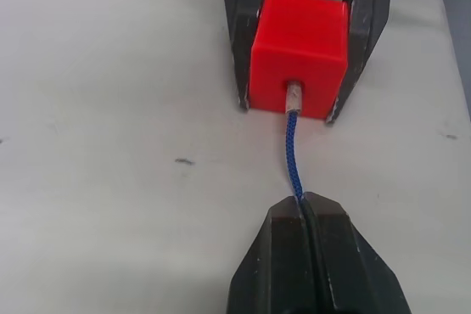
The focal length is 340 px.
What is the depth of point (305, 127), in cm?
12.3
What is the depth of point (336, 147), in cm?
12.0
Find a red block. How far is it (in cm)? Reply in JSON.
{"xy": [300, 40], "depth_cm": 10.3}
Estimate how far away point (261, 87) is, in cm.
11.5
